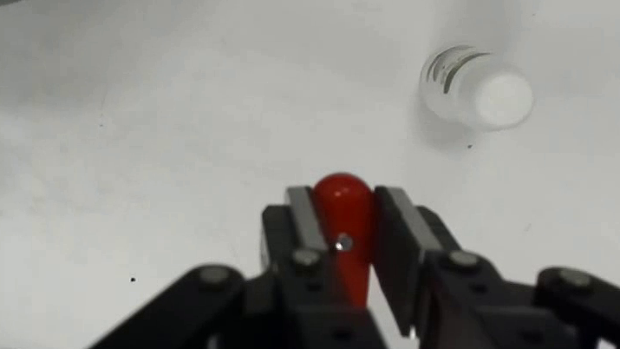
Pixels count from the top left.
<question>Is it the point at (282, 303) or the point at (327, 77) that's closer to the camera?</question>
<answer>point at (282, 303)</answer>
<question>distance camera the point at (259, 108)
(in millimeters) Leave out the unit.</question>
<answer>377</answer>
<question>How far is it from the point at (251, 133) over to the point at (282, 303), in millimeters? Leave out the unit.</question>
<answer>268</answer>
